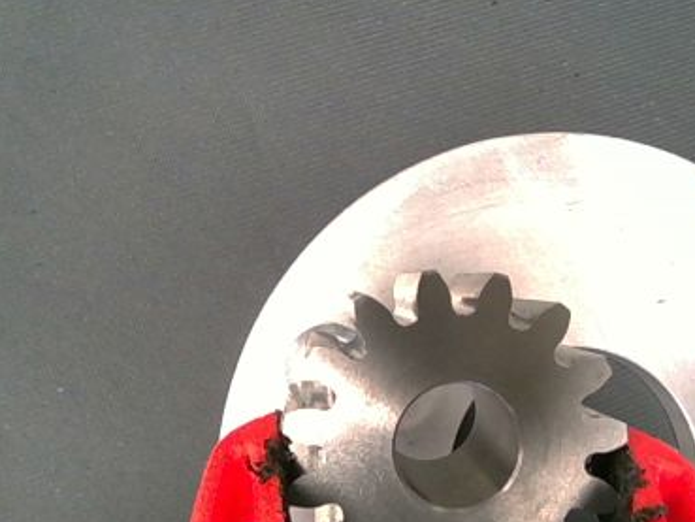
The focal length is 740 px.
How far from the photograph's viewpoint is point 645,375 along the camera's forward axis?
0.461 feet

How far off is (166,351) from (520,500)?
0.081 m

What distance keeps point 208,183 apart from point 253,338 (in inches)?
1.31

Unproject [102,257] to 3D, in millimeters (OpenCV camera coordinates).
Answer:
(-48, -1, 144)

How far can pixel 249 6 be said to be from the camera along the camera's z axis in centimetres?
15.3

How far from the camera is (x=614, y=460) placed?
8.5 cm

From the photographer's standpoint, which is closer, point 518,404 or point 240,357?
point 518,404

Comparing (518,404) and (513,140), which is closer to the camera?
(518,404)

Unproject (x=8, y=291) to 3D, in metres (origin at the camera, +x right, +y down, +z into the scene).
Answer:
(-0.065, 0.006, 0.142)

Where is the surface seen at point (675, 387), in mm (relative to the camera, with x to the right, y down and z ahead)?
(64, 25, 140)

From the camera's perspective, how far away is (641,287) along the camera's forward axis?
5.52 inches

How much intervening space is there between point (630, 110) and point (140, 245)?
10.6cm

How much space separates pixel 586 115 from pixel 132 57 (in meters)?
0.095

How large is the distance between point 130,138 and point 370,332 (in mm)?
84

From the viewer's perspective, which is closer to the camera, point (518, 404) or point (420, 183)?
point (518, 404)

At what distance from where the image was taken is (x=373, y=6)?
6.09 inches

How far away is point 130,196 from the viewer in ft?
0.478

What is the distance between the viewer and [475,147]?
13.9cm

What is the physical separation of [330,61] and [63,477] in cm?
9.7

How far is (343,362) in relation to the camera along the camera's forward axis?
85 millimetres

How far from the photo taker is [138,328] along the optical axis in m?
0.142
